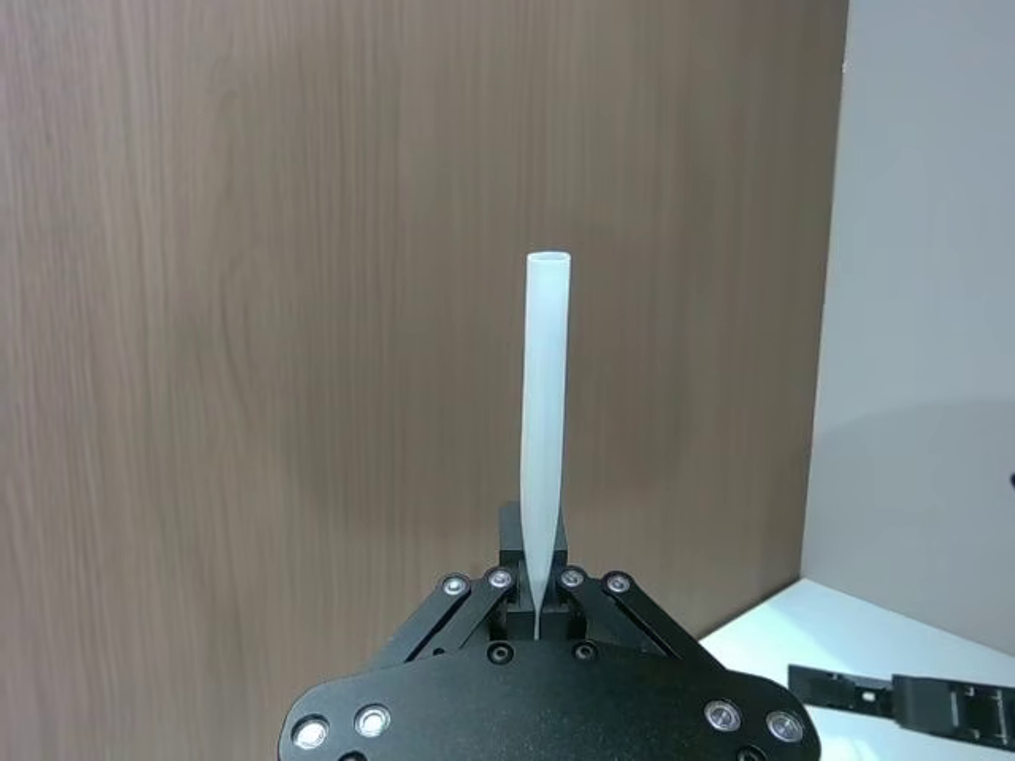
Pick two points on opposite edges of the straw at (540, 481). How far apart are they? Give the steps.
True size ≈ 9.1 cm
Endpoints: (535, 612), (549, 253)
Apparent size = √((549 − 535)² + (612 − 253)²) = 359 px
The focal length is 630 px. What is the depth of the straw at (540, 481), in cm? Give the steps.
Distance = focal length × true size ÷ apparent size = 630 × 9.1 ÷ 359 = 16.0 cm
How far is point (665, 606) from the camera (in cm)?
63.0
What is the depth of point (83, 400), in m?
0.29
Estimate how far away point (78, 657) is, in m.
0.30
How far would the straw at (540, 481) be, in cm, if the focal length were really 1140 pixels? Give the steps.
Distance = focal length × true size ÷ apparent size = 1140 × 9.1 ÷ 359 = 28.9 cm
